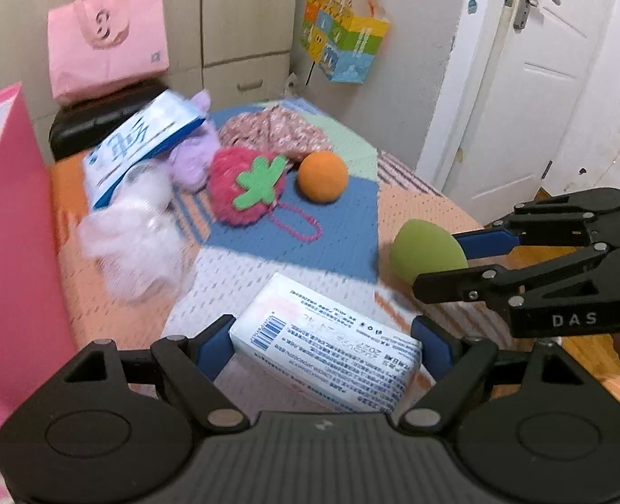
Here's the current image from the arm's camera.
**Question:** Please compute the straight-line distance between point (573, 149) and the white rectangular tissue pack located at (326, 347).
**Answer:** around 161.8 cm

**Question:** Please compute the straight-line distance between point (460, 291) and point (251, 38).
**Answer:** around 110.5 cm

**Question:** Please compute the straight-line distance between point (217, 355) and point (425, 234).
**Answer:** around 13.4 cm

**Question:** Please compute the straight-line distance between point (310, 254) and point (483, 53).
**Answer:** around 72.8 cm

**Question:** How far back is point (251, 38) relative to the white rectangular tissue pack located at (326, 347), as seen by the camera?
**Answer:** around 81.6 cm

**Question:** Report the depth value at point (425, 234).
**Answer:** around 19.2 cm

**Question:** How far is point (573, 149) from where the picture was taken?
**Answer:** around 111.9 cm

